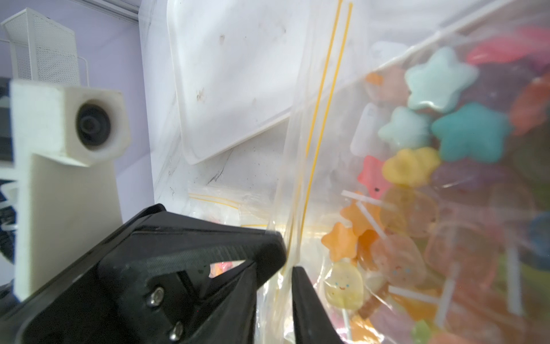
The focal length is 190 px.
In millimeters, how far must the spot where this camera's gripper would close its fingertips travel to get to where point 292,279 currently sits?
14

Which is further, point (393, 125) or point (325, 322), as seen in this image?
point (393, 125)

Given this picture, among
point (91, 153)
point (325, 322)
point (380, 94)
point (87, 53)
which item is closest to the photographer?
point (325, 322)

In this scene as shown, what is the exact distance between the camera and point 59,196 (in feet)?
0.287

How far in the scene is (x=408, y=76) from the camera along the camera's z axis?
9.7cm

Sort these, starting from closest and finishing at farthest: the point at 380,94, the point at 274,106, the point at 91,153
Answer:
the point at 91,153 < the point at 380,94 < the point at 274,106

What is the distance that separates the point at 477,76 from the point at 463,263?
0.236 feet

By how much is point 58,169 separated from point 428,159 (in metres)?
0.166

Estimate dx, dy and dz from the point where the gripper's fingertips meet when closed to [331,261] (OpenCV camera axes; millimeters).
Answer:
(38, 5, 30)

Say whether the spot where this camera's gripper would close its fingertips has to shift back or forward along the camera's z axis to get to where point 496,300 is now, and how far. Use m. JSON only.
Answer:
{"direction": "back", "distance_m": 0.021}

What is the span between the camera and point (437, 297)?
86 millimetres

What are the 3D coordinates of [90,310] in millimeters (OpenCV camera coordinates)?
(-82, 60, 87)

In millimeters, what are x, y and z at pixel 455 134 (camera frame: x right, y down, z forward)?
(75, -13, 79)

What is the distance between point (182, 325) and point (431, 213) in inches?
5.56

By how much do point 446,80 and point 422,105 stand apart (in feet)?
0.040

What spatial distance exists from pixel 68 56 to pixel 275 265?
0.555 m

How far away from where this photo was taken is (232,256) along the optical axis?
4.01 inches

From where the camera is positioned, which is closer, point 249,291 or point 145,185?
point 249,291

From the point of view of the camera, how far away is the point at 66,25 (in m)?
0.457

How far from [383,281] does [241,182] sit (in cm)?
16.0

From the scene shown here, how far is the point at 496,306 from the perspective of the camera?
74 mm

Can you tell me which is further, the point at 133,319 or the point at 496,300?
the point at 133,319

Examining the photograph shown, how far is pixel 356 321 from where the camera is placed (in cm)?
11.3

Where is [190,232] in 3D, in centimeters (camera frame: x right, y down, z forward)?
(-4.4, 3.2, 10.4)

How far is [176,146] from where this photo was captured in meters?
0.379

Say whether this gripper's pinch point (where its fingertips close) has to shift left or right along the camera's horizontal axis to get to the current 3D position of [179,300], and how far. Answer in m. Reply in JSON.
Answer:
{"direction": "left", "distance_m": 0.054}

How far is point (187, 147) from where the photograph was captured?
1.037 feet
